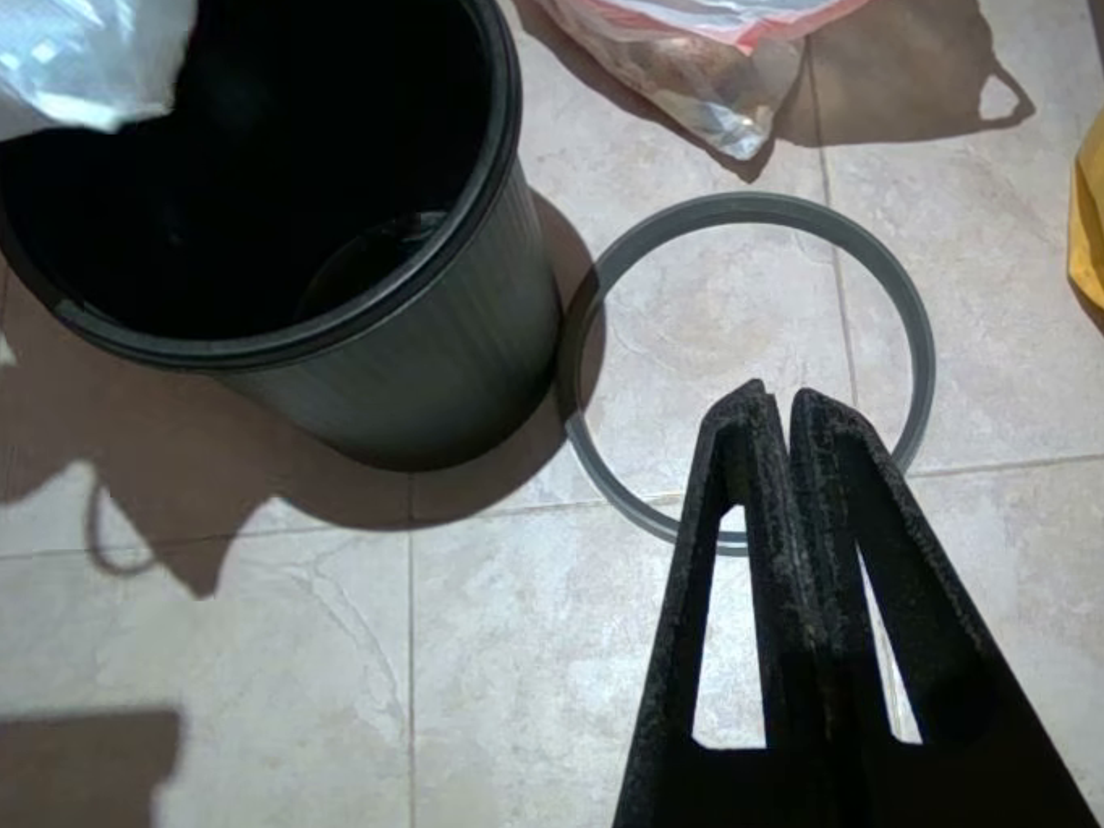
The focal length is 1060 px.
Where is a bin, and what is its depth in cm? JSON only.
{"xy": [400, 363], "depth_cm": 52.3}
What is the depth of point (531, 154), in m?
0.77
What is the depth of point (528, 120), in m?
0.78
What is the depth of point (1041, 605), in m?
0.66
